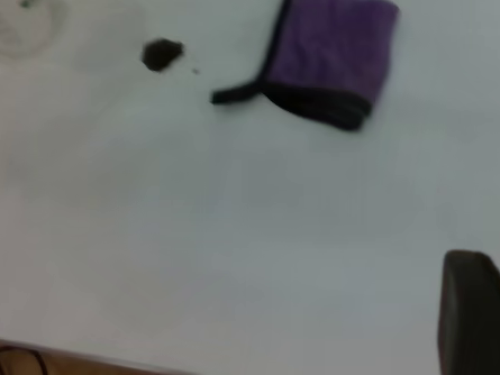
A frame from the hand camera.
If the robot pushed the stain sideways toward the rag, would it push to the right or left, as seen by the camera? right
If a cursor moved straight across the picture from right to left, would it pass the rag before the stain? yes
